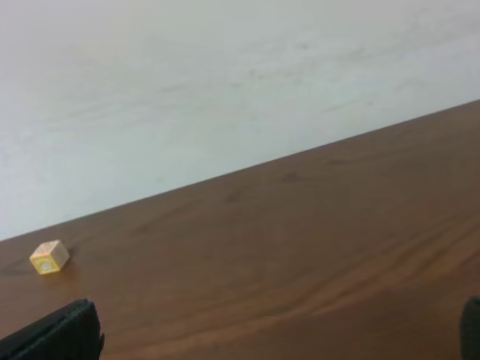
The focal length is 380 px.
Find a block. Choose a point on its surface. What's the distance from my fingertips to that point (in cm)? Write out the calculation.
Where the fingertips would meet: at (273, 327), depth: about 9.5 cm
Block: at (51, 255), depth: about 47.8 cm
Ahead = object depth - fingertip depth = 47.8 - 9.5 = 38.3 cm
Right of the fingertips: about -28.7 cm
Down from the fingertips: about 5.0 cm
Straight-line distance = sqrt(ahead^2 + right^2 + down^2) = sqrt(38.3^2 + (-28.7)^2 + 5.0^2) = 48.1 cm
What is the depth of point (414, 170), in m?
0.50
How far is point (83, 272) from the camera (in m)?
0.47
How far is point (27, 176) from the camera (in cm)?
60.3
